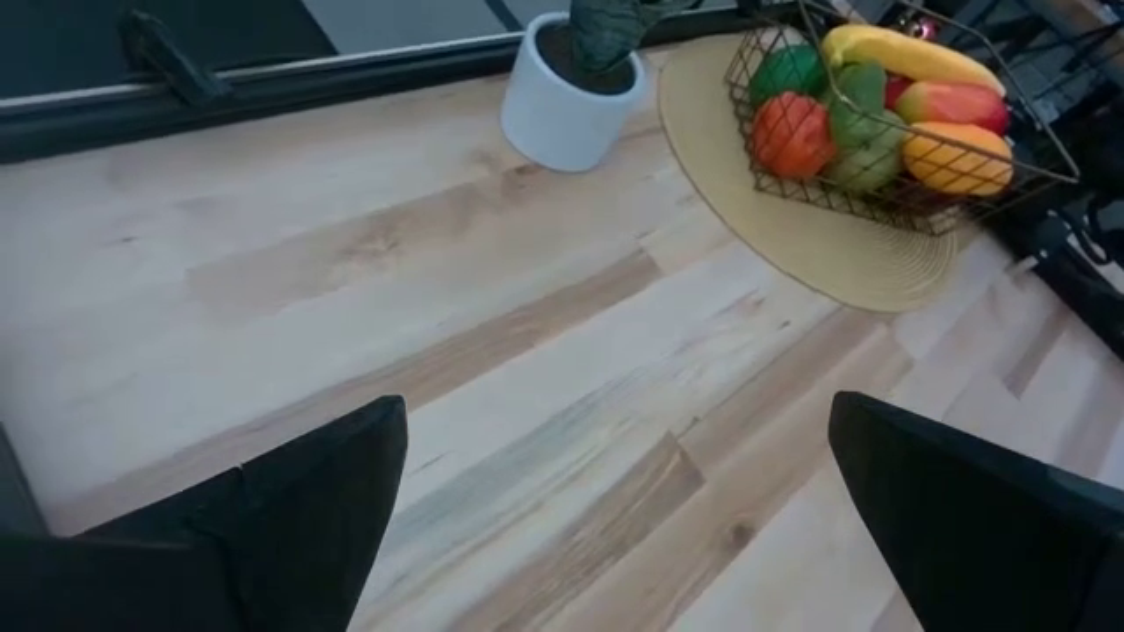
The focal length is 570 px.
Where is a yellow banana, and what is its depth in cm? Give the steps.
Position in the image: (915, 58)
Edge pixels: (824, 39), (988, 70)
Size in pixels = sqrt((988 - 824)^2 + (70 - 39)^2) = 167 px
True size: about 15.3 cm
Depth = focal length * true size / size in pixels = 570 * 15.3 / 167 = 52.2 cm
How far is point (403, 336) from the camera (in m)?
0.336
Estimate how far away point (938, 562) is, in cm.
8.0
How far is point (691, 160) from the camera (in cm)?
51.9
